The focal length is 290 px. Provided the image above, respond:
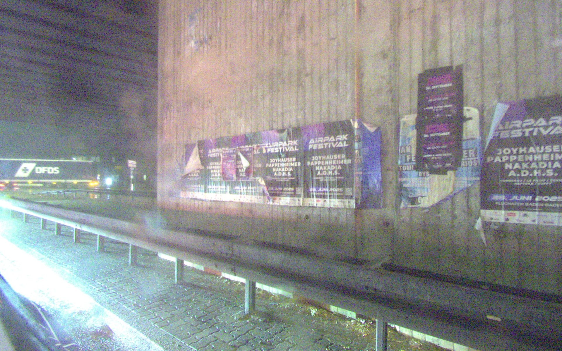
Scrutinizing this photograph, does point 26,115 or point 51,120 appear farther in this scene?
point 51,120

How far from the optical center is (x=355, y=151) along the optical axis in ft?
9.07

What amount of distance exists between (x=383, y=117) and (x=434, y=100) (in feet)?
1.40

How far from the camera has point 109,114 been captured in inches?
627

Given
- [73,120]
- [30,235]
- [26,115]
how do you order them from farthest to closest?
1. [73,120]
2. [26,115]
3. [30,235]

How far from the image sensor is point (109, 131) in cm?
2117

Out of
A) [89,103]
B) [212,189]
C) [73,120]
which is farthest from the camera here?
[73,120]

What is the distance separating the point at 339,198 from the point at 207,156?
2.15 meters

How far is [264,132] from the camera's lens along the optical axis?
344 centimetres

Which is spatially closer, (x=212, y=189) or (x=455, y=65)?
(x=455, y=65)

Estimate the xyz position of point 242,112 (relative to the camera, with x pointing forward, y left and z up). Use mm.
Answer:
(3730, 433, 775)

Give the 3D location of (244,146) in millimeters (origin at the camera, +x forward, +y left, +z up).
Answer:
(3700, 409, 351)

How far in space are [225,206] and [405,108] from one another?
246cm

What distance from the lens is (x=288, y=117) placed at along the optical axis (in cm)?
326

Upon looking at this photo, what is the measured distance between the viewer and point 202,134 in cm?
425

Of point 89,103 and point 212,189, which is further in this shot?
point 89,103

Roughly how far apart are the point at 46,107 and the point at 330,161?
1701 cm

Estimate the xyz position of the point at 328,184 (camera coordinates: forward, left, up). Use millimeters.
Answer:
(2941, -522, -101)

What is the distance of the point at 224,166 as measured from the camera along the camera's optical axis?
392 centimetres

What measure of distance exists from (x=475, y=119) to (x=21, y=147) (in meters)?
54.7

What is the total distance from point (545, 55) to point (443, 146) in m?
0.81

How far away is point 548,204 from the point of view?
6.24 ft

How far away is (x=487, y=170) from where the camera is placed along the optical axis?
2122 mm
